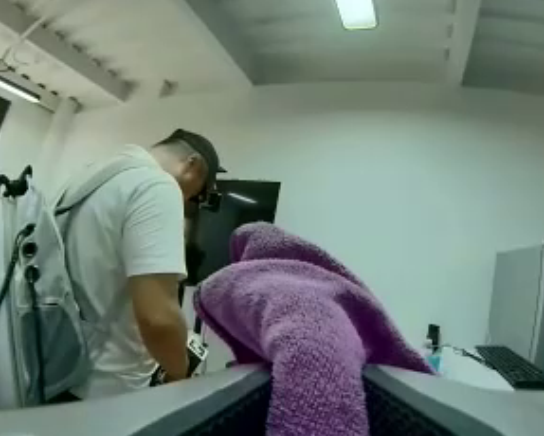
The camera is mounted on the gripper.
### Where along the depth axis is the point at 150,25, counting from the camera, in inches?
Approximately 80.3 inches.

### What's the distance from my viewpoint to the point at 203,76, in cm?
About 262.0 centimeters from the camera.

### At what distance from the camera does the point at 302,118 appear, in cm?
207.8 centimeters.

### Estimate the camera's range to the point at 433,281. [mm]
The depth is 1461 millimeters.

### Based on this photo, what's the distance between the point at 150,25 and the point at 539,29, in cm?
Around 273.3 centimeters, point to point.

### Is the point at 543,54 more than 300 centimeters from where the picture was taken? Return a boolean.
False

